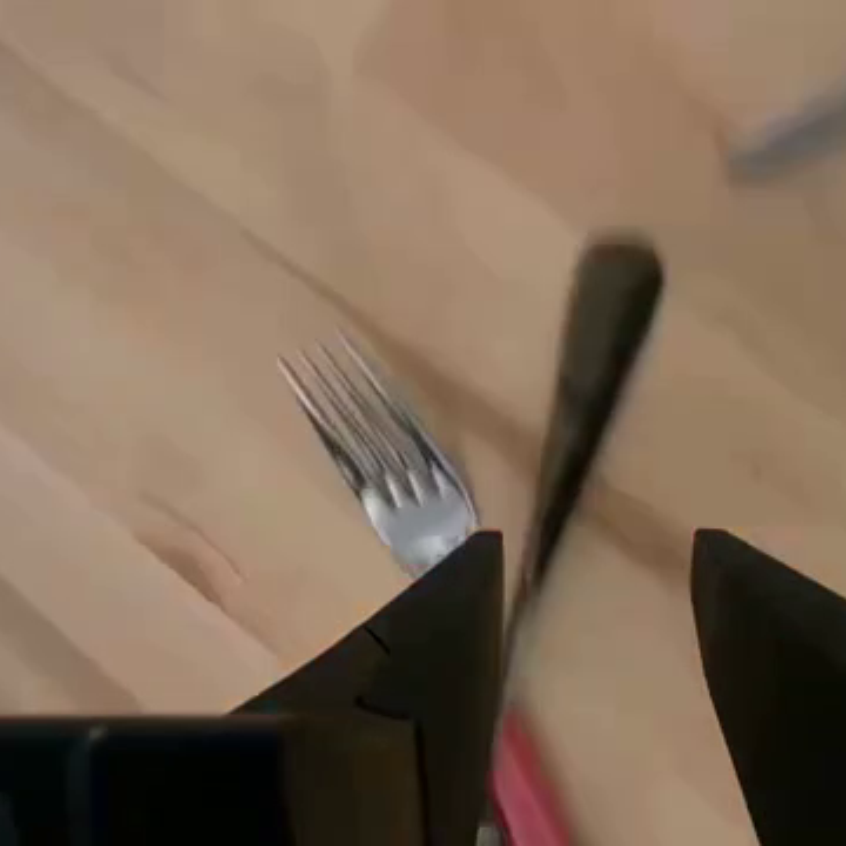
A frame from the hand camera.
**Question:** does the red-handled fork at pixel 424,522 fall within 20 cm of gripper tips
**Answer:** Yes.

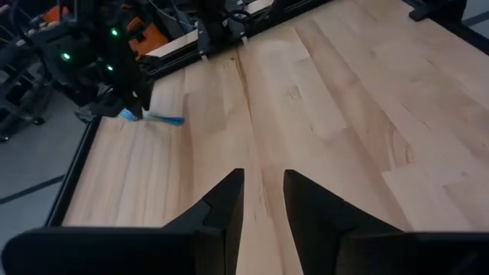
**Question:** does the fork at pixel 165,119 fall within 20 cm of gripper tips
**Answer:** No.

